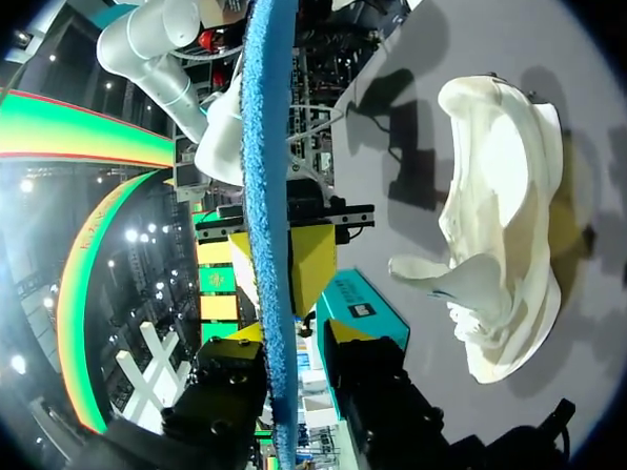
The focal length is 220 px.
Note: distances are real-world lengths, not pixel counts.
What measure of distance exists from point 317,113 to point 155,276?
232.33 inches

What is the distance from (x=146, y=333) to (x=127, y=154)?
168.61 inches

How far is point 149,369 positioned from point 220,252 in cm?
437.2

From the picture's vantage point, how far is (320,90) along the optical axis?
2115mm

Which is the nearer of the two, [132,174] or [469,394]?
[469,394]

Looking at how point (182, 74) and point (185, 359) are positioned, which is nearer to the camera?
point (182, 74)

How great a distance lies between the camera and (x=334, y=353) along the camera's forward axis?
0.258 feet

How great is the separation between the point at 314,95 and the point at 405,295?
239.1cm

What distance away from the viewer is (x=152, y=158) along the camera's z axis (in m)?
4.347

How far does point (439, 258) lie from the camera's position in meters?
0.310

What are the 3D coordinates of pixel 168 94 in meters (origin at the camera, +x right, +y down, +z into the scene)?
(-0.313, -0.310, 0.336)

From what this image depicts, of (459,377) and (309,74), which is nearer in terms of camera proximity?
(459,377)

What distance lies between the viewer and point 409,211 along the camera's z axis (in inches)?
15.32

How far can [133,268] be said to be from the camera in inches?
165.58

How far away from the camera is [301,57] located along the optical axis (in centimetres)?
195.3

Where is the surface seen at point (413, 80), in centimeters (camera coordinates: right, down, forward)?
(17.8, -27.2, 29.3)

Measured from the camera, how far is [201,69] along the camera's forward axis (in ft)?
5.689
